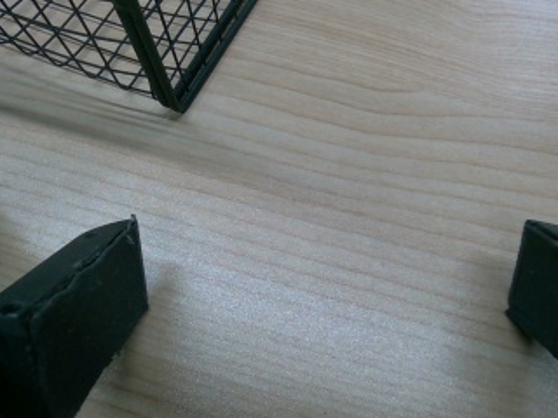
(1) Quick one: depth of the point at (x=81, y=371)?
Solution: It's roughly 6.4 cm from the lens.
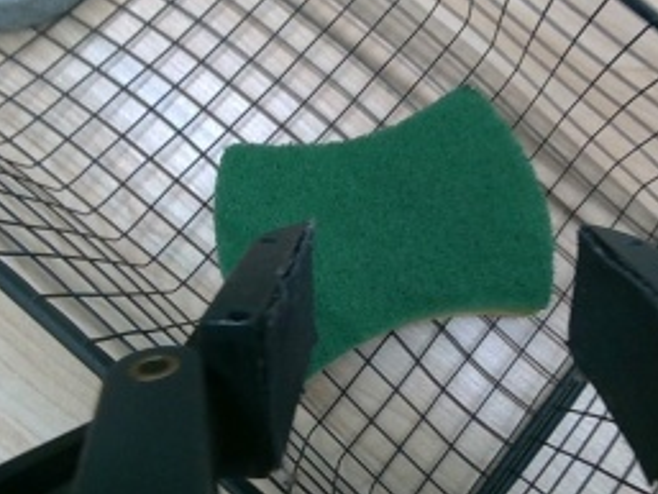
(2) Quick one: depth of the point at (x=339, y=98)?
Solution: It's roughly 20.5 cm from the lens.
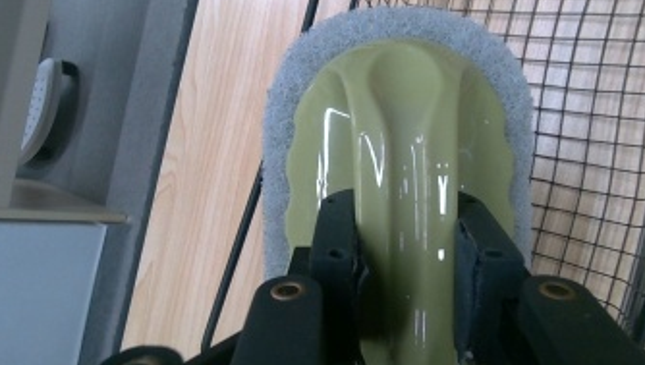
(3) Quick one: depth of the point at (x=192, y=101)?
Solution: It's roughly 37.8 cm from the lens.
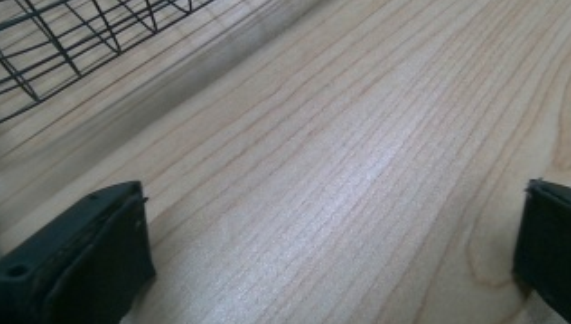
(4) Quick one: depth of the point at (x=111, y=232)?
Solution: It's roughly 7.1 cm from the lens.
